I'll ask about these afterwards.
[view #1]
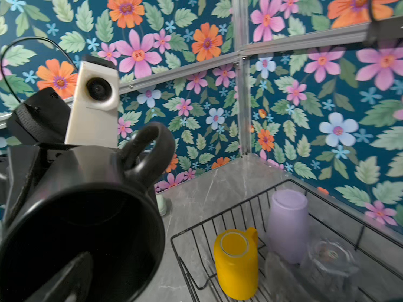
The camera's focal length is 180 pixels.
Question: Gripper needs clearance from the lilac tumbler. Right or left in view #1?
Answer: left

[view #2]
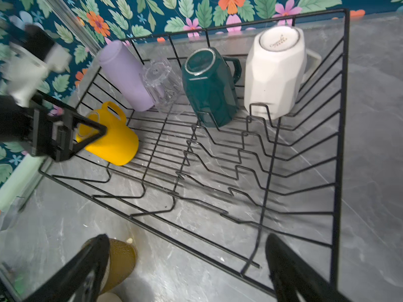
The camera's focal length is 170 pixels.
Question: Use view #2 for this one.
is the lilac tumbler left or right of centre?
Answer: left

